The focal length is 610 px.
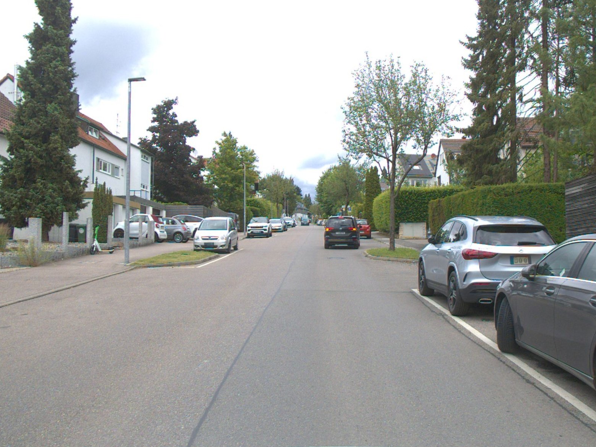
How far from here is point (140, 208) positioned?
4057 cm

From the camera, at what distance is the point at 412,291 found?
13.2 m

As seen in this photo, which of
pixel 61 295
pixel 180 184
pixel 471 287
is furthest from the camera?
pixel 180 184

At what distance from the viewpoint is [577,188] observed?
47.0 ft

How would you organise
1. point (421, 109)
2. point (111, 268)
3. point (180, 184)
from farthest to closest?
1. point (180, 184)
2. point (421, 109)
3. point (111, 268)

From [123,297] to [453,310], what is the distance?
263 inches

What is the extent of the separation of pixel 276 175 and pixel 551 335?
244 feet

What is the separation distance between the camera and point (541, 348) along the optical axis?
6533 mm

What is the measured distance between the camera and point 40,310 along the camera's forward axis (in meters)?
11.2

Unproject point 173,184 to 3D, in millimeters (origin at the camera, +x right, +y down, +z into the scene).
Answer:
(-12550, -3767, 62319)

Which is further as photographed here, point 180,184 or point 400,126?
point 180,184

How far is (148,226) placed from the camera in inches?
1373

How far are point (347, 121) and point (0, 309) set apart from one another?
17447mm

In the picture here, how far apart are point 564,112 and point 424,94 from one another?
5.13m

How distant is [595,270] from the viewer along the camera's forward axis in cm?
535

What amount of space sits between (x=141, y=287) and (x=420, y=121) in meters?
12.6

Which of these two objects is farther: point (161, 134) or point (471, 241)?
point (161, 134)

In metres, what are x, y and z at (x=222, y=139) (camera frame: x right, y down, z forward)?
(-8.60, -9.12, 70.25)

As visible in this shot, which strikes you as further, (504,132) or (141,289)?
(504,132)

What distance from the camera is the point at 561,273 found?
20.0 ft

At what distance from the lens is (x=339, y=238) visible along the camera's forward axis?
101ft

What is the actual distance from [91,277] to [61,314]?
662 cm

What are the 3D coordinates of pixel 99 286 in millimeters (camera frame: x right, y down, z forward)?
(-4815, 1457, 15029)
